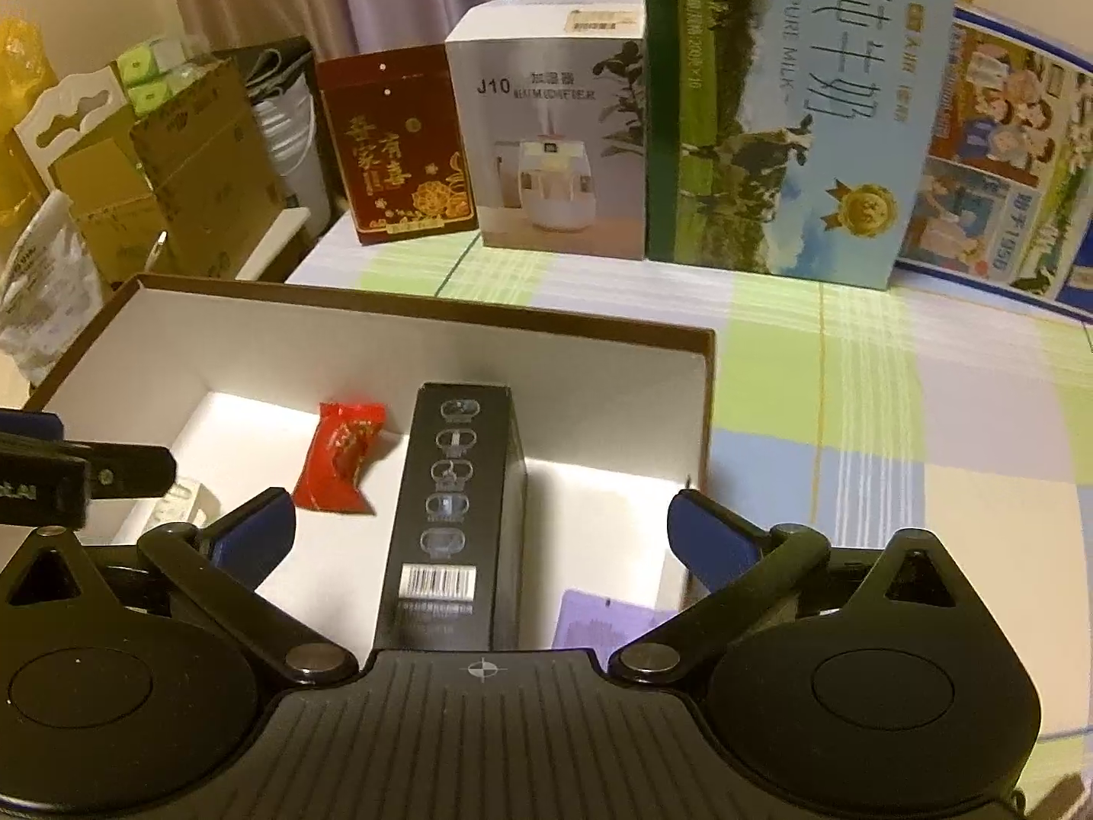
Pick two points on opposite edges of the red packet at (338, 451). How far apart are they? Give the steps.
Actual span: about 6.5 cm
Edges: (331, 512), (345, 404)
Apparent span = sqrt((345 - 331)^2 + (512 - 404)^2) = 109 px
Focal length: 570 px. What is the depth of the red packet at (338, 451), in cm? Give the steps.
Distance from the camera = focal length * actual span / apparent span = 570 * 6.5 / 109 = 34.0 cm
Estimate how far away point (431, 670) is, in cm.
5.5
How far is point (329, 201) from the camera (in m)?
1.621
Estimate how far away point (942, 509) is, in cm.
24.6
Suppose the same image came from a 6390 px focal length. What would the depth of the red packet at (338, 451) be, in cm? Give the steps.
Distance from the camera = focal length * actual span / apparent span = 6390 * 6.5 / 109 = 381.1 cm
